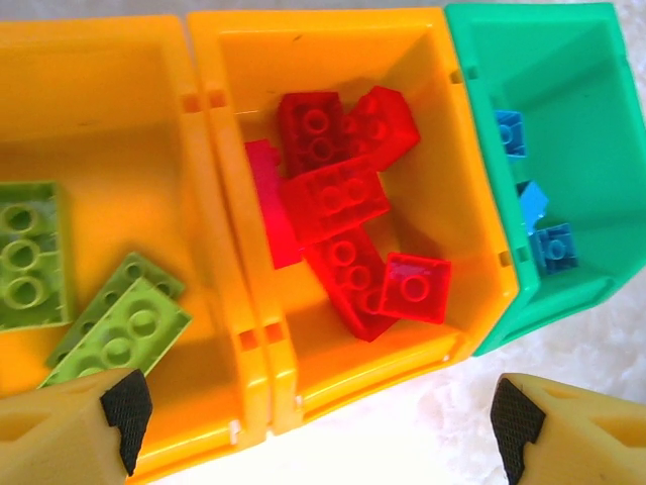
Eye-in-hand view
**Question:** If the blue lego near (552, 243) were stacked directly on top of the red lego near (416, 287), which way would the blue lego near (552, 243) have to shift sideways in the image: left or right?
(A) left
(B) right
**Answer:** A

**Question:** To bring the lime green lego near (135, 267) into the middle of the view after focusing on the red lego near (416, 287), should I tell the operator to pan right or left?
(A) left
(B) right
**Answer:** A

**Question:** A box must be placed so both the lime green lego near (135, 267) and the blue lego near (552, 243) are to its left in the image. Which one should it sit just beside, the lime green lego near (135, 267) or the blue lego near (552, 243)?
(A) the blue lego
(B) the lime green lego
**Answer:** A

